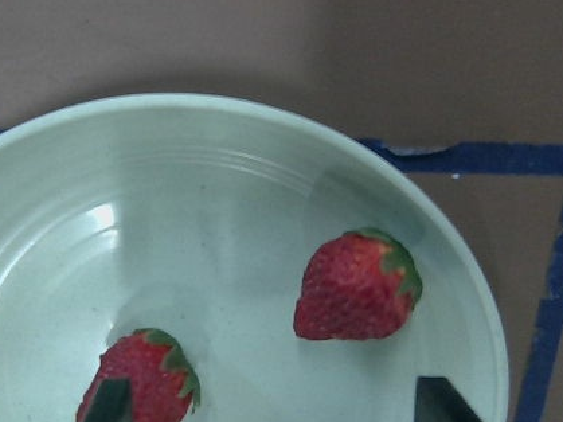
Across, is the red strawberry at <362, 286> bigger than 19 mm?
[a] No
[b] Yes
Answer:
[b] Yes
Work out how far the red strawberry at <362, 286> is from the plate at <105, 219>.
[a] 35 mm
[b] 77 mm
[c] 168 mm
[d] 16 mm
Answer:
[b] 77 mm
